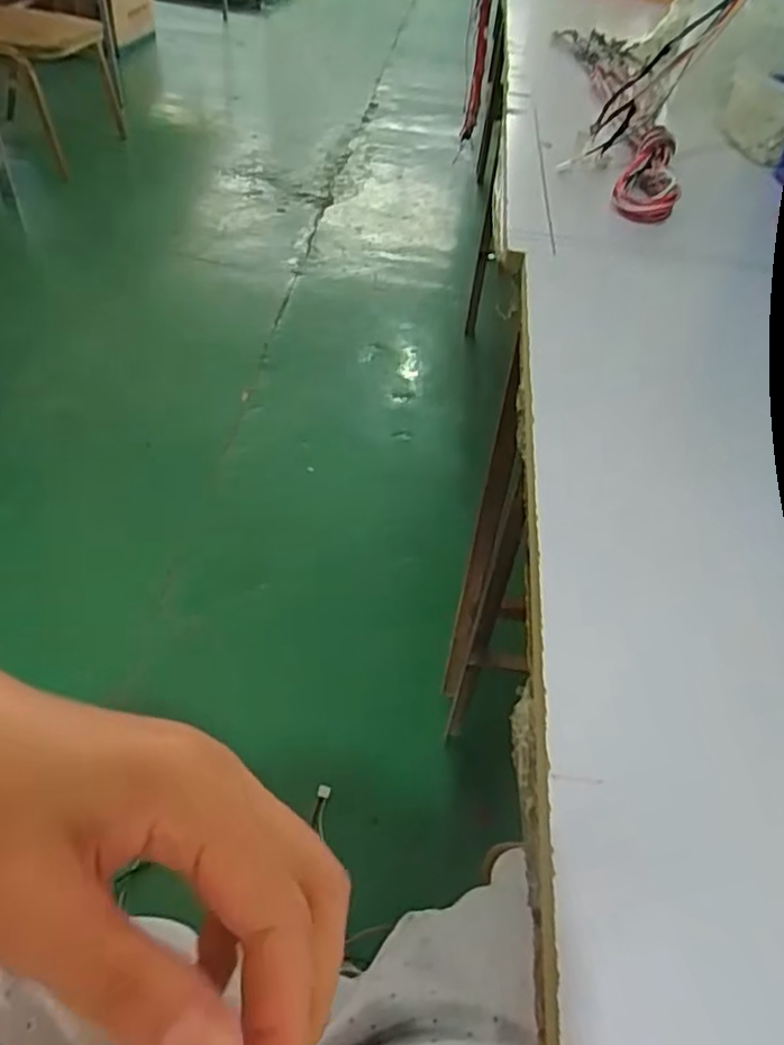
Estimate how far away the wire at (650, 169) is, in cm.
73.2
